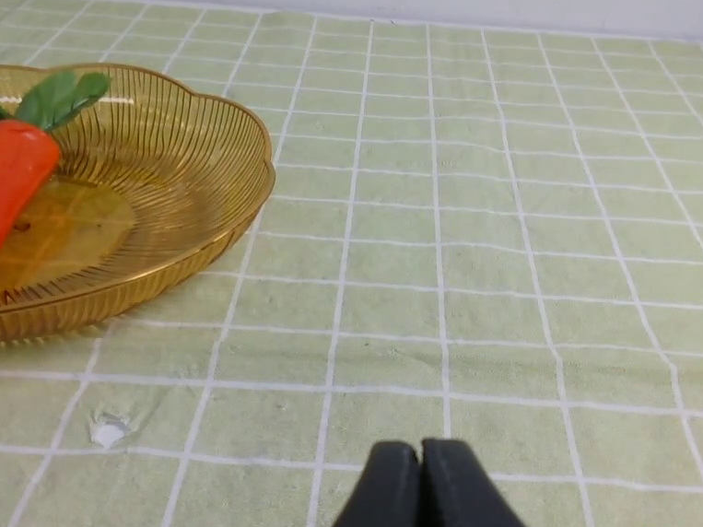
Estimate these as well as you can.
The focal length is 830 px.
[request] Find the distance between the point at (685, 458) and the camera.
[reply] Roughly 31.3 cm
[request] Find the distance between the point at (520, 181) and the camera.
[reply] Roughly 49.9 cm
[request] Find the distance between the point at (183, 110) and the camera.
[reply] Roughly 48.3 cm
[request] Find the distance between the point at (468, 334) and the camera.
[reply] Roughly 37.2 cm
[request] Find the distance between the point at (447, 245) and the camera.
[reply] Roughly 43.5 cm
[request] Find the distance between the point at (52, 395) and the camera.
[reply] Roughly 33.1 cm
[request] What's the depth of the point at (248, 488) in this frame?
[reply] Roughly 29.5 cm
